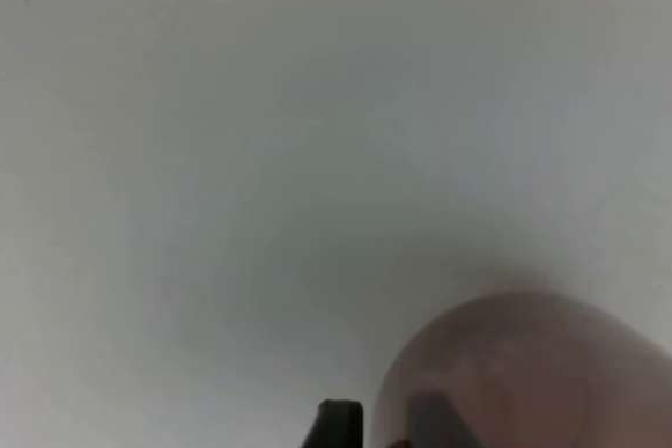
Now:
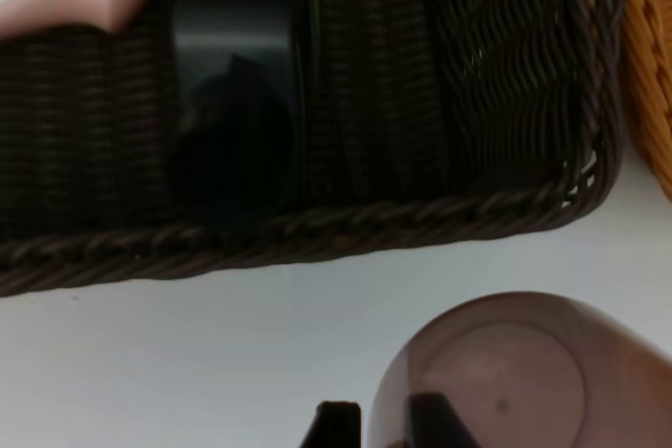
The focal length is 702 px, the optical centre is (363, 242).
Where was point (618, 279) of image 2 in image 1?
out of view
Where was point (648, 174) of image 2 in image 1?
out of view
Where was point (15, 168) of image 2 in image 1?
out of view
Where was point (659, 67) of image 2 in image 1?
out of view
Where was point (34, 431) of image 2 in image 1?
out of view
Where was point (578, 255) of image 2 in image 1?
out of view
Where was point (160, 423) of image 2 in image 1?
out of view
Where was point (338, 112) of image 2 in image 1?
out of view
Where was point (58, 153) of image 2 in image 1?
out of view
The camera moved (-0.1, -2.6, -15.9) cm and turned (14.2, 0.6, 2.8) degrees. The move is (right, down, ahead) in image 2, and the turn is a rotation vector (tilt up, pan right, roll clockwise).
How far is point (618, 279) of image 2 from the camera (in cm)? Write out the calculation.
Match in image 1: out of view, so can't triangulate
Estimated depth ~ 32.4 cm
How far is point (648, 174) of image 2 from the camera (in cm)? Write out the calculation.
Match in image 1: out of view, so can't triangulate
Estimated depth ~ 33.2 cm
